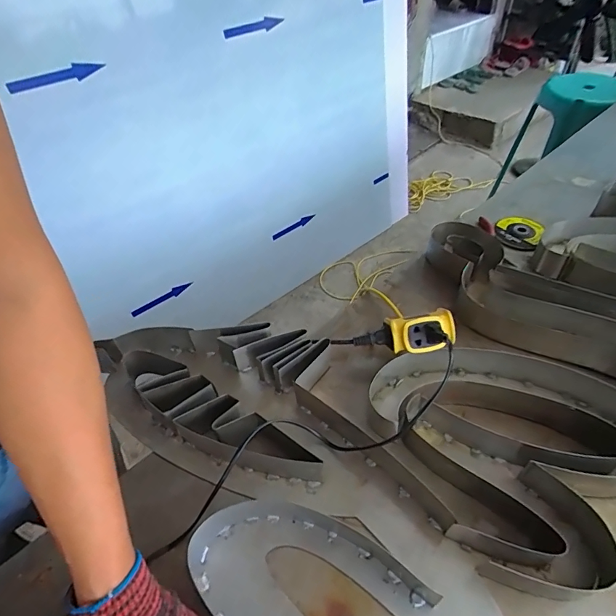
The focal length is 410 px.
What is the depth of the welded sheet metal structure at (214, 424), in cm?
49.6
